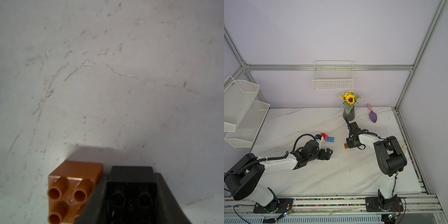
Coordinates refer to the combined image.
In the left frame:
- Tell me the up/down offset of the orange-brown square studded plastic brick at 74,180 relative to the end effector's line of sight in the wrist image. Use cm. Round it. Spell it out.
- up: one centimetre
- What is the depth value of the orange-brown square studded plastic brick at 74,180 (cm)? Round it. Spell it out.
- eight centimetres
- Which way is the orange-brown square studded plastic brick at 74,180 from the fingertips, left or right, and how far (cm)? Round it. Spell it out.
- left: four centimetres
